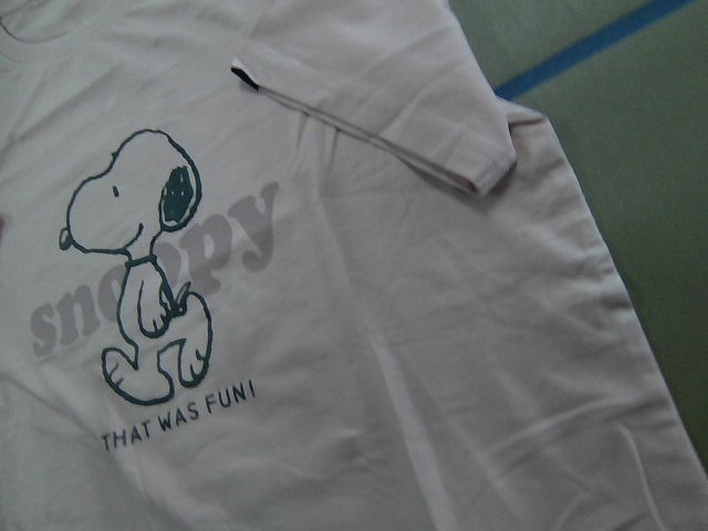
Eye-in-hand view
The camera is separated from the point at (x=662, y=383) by 8 in.
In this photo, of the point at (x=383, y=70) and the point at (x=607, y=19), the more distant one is the point at (x=383, y=70).
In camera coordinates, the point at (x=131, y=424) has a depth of 12 in.
